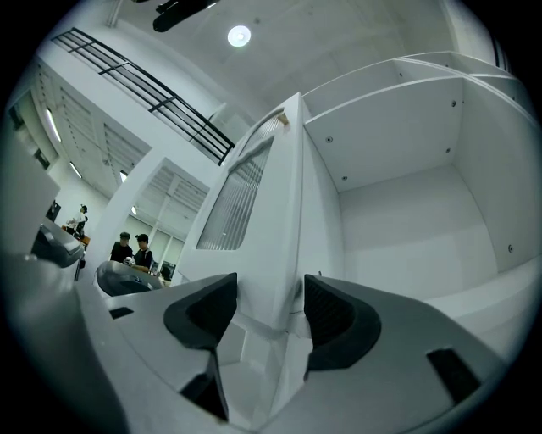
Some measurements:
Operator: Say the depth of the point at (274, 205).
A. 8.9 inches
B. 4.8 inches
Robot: B.
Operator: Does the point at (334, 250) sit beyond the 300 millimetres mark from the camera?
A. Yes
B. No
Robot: B.
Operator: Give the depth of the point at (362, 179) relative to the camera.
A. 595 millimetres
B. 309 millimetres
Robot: B.
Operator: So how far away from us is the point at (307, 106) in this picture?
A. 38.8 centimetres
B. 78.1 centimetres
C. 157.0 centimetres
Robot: A.
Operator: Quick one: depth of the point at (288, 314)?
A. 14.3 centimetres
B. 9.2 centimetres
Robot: B.
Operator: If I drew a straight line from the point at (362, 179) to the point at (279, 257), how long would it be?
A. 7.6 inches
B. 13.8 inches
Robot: B.
